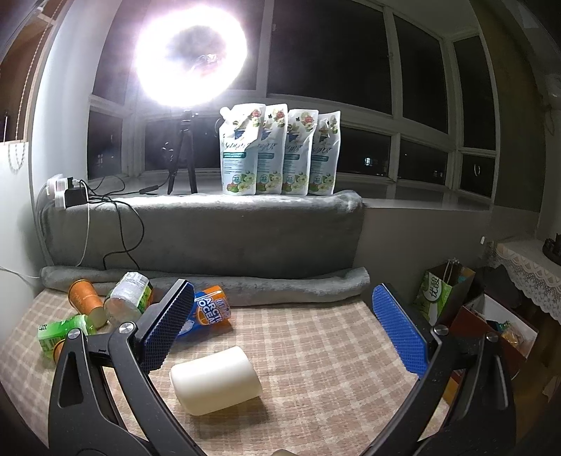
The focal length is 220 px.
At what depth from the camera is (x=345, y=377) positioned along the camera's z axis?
24.2cm

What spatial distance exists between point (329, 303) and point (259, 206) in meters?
0.24

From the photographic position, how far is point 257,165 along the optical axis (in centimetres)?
49.3

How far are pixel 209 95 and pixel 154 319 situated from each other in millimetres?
488

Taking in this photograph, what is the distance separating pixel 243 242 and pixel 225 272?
0.252ft

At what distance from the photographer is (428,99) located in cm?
118.3

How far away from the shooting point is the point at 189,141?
439mm

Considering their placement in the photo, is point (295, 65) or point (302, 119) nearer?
point (302, 119)

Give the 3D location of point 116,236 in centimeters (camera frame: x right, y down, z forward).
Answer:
(-35.2, 3.3, 36.1)

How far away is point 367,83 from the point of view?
1108mm

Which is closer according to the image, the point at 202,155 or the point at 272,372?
the point at 272,372

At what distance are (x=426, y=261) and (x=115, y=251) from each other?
0.83 metres

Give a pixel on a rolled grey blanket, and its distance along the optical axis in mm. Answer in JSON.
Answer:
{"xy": [210, 281], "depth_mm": 394}

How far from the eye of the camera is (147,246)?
1.250ft

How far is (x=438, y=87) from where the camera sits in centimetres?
115.9

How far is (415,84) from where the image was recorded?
3.723 ft

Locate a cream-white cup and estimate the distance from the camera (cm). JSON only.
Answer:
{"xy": [216, 381], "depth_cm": 17.7}

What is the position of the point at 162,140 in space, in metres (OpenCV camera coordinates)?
(-0.675, -0.459, 1.026)

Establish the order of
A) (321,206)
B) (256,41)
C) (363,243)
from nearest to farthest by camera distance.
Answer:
(321,206) < (363,243) < (256,41)
